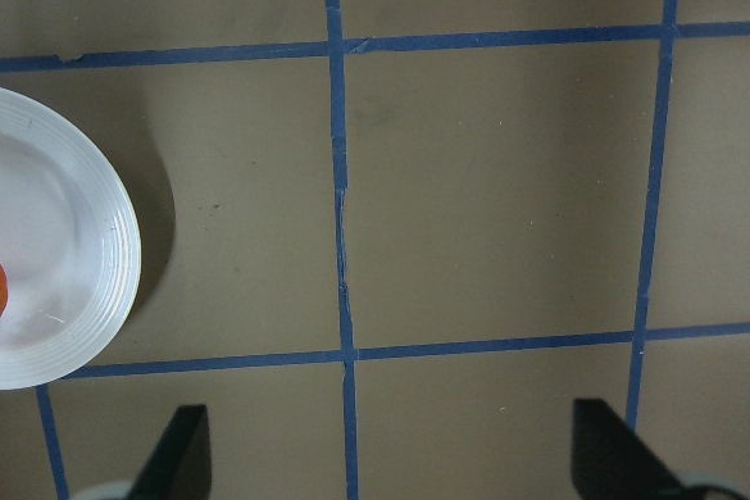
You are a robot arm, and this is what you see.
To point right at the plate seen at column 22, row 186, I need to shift 24 cm to the left and 4 cm up.
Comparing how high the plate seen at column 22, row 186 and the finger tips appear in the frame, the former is higher.
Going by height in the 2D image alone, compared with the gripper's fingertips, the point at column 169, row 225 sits higher.
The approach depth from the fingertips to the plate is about 27 cm.
